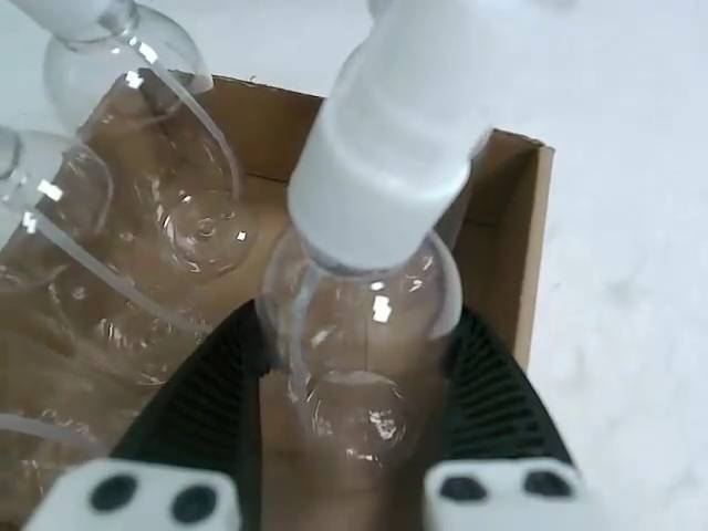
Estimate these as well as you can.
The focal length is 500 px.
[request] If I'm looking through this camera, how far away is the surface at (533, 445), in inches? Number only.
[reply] 3.4
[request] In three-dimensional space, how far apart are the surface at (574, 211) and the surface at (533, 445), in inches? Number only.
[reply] 5.7
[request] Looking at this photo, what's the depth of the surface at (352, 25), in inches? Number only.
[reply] 10.8
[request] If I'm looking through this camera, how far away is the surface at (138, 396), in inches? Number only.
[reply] 6.9
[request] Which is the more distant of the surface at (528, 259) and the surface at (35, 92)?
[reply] surface at (35, 92)
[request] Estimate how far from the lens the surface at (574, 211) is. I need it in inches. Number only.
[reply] 8.2
